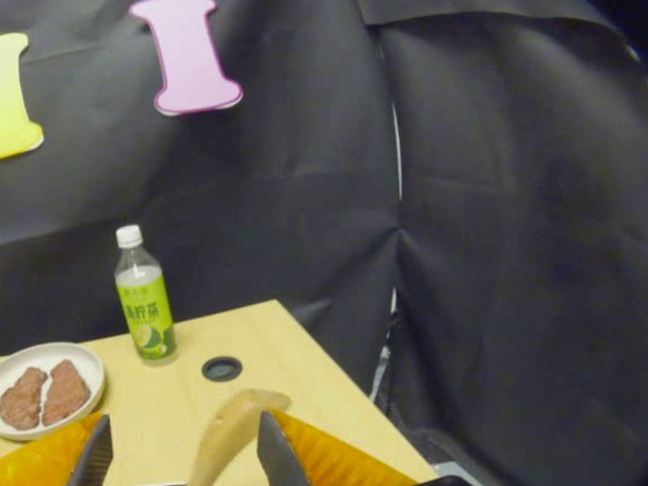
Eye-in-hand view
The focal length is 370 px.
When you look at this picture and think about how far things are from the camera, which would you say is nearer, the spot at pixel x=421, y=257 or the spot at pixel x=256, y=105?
the spot at pixel x=256, y=105
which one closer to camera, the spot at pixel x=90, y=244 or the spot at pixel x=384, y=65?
the spot at pixel x=90, y=244
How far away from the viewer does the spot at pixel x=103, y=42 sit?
approximately 48.0 centimetres
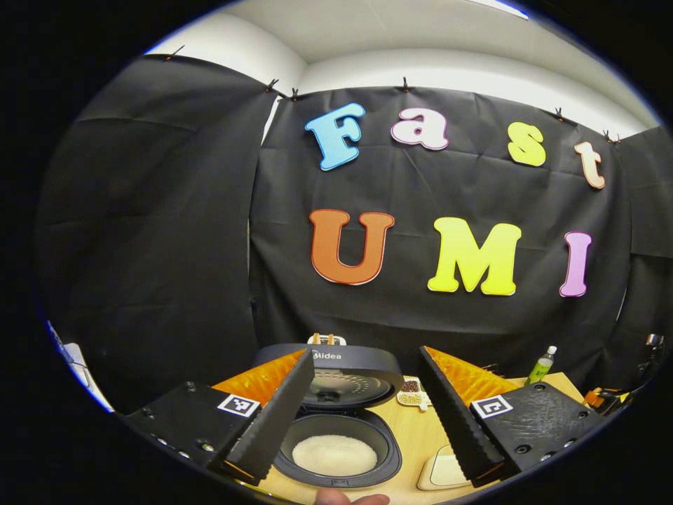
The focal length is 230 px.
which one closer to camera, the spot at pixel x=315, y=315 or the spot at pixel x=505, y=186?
the spot at pixel x=505, y=186
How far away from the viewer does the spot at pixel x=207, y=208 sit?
approximately 69.4 centimetres
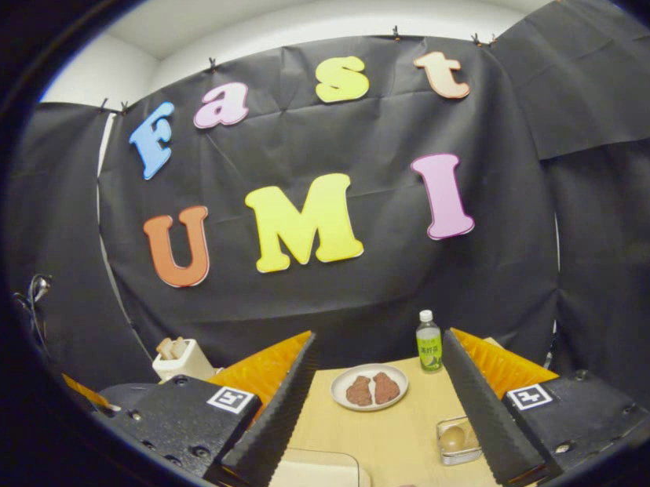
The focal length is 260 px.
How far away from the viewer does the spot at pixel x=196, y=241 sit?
approximately 82.3 centimetres
